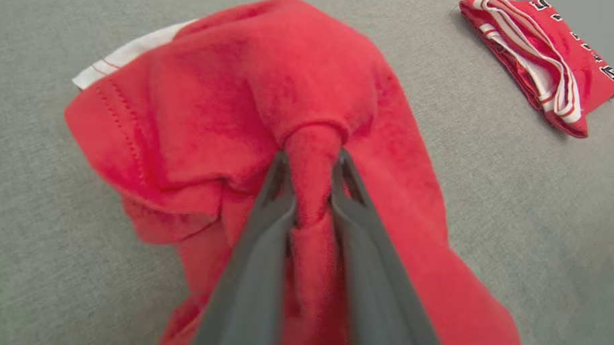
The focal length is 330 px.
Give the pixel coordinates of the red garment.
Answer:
[268, 71]

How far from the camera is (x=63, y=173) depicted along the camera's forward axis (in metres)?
0.18

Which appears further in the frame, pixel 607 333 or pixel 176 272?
pixel 607 333

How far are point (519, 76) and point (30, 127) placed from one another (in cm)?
40.4

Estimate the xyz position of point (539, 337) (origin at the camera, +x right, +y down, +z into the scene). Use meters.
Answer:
(0.158, 0.113, 0.226)

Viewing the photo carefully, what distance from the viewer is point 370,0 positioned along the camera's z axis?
320mm

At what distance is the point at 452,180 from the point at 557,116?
15.3 cm

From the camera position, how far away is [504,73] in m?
0.33

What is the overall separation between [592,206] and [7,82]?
0.46m

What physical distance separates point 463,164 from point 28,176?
0.918 ft

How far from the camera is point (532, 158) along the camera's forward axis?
28.7 cm

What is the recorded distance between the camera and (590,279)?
0.26m

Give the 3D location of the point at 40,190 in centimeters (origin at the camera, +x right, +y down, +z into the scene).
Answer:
(-13.7, 0.9, 17.5)

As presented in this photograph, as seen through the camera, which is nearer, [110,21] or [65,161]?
[65,161]

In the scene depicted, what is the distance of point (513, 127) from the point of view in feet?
0.97

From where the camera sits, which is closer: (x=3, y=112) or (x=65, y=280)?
(x=65, y=280)

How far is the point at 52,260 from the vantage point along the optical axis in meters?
0.17

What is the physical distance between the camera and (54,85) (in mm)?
201
